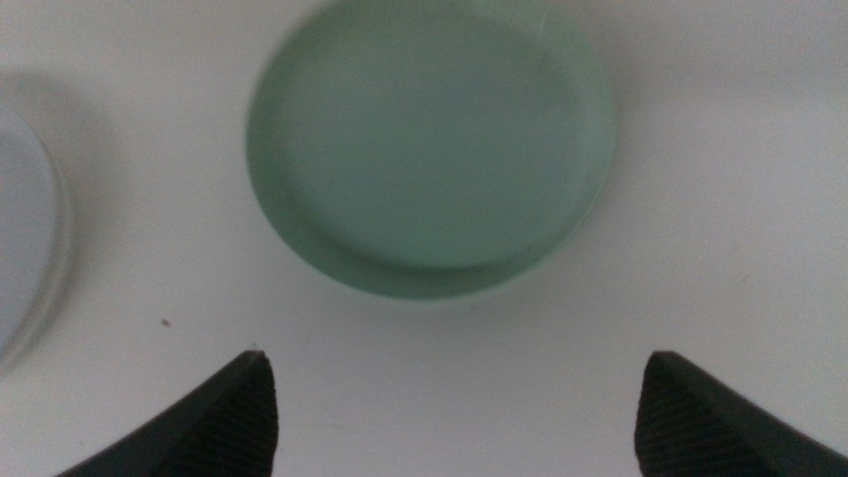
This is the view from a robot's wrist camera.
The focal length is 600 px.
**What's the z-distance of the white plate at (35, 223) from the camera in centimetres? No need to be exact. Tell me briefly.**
The camera is 33 cm from the white plate at (35, 223).

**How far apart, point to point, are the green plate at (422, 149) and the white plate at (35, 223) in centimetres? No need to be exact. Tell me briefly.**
About 21 cm, straight-line.

